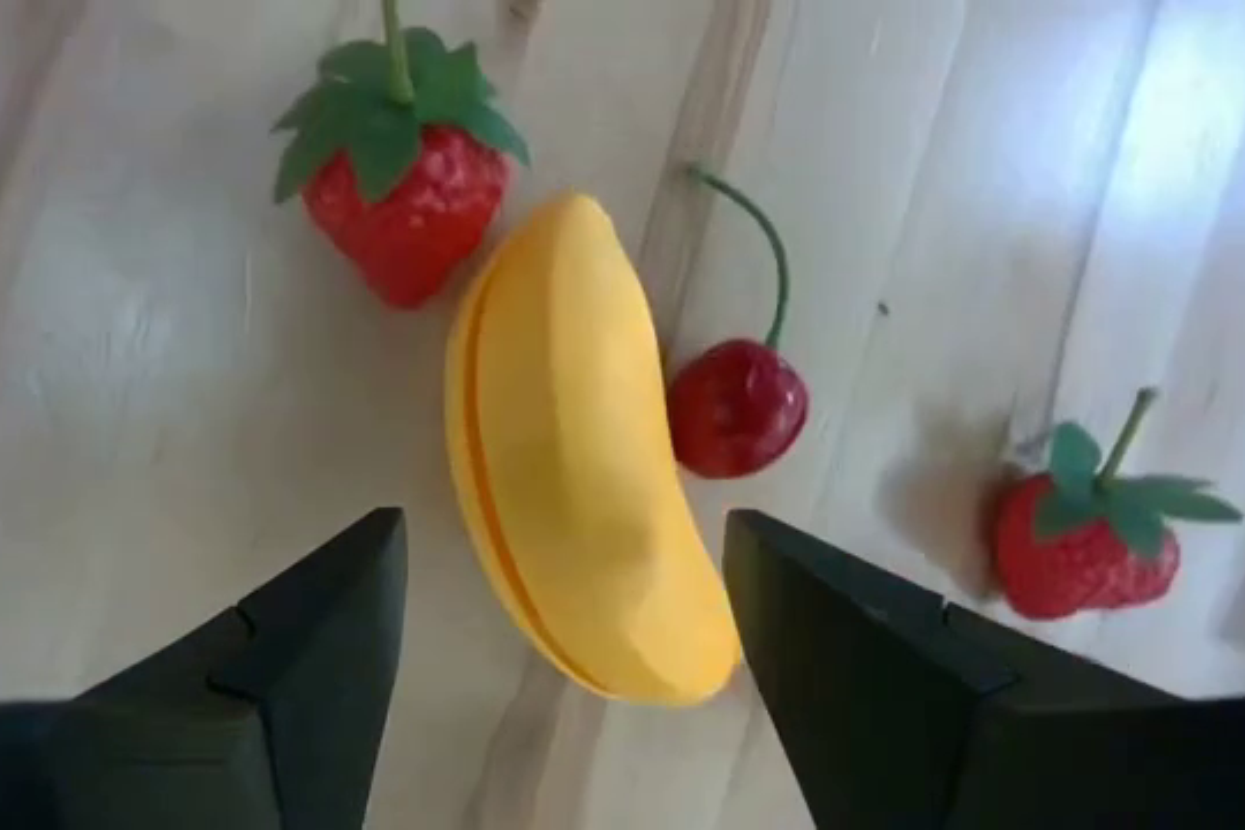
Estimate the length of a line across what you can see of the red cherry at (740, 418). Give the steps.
Real size ≈ 2.4 cm
Edge pixels: (728, 342), (750, 474)
Size in pixels = √((750 - 728)² + (474 - 342)²) = 134 px
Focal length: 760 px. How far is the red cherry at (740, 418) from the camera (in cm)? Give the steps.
Distance = focal length × real size / size in pixels = 760 × 2.4 / 134 = 13.6 cm
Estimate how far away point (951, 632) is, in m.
0.069
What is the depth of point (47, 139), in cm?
11.5
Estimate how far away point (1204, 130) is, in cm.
17.9
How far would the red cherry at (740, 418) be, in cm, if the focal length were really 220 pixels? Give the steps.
Distance = focal length × real size / size in pixels = 220 × 2.4 / 134 = 3.9 cm
